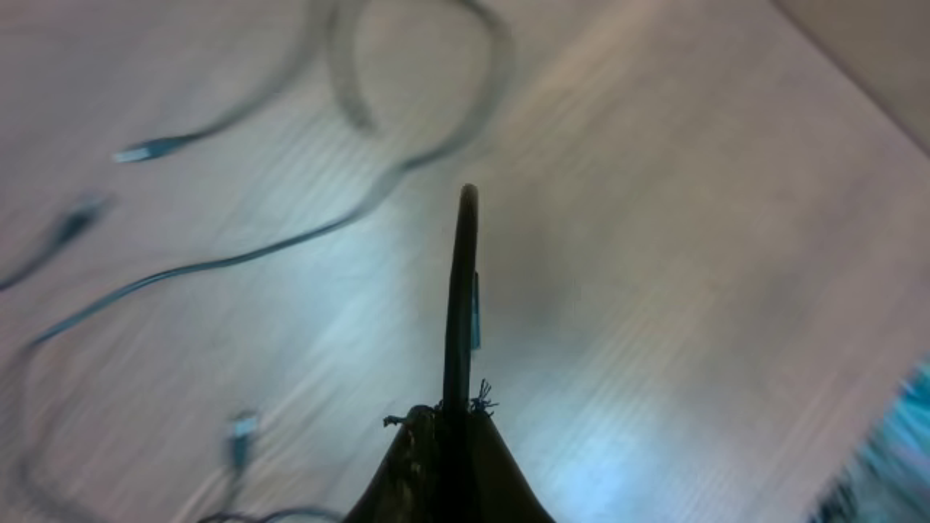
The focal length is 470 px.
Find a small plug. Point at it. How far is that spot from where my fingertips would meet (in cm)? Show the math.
Where the fingertips would meet: at (459, 432), depth ≈ 9.5 cm
Small plug: at (156, 147), depth ≈ 34.9 cm
Ahead = object depth − fingertip depth = 34.9 − 9.5 = 25.4 cm
Right of the fingertips ≈ -22.7 cm
Down from the fingertips ≈ -11.8 cm
Distance = √(ahead² + right² + down²) = √(25.4² + (-22.7)² + (-11.8)²) = 36.1 cm
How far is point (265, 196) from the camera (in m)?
0.36
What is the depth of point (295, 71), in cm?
36.0
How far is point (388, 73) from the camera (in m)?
0.37
